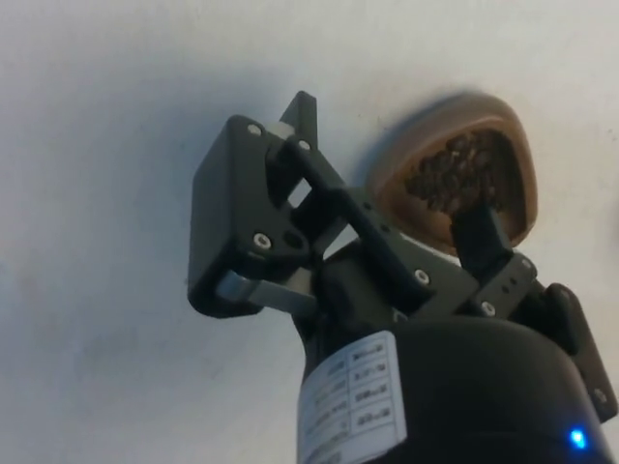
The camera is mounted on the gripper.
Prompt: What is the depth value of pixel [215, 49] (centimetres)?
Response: approximately 25.0 centimeters

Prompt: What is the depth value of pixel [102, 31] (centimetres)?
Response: approximately 24.2 centimeters

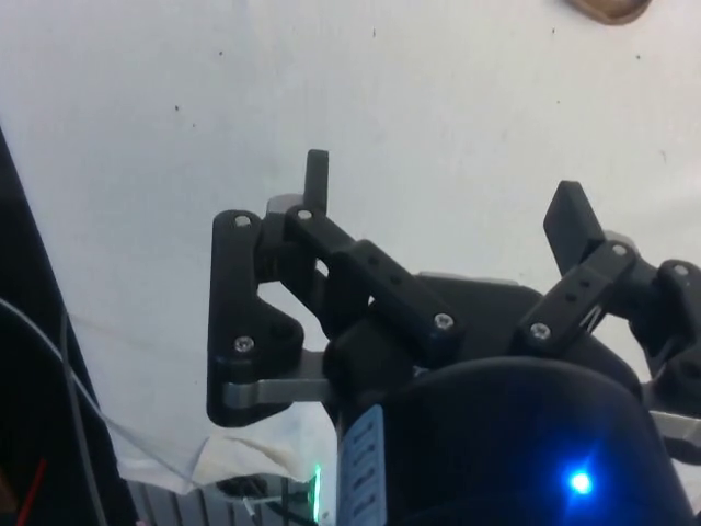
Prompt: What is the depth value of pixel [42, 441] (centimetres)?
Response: approximately 107.3 centimeters

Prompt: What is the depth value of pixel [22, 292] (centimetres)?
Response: approximately 78.1 centimeters

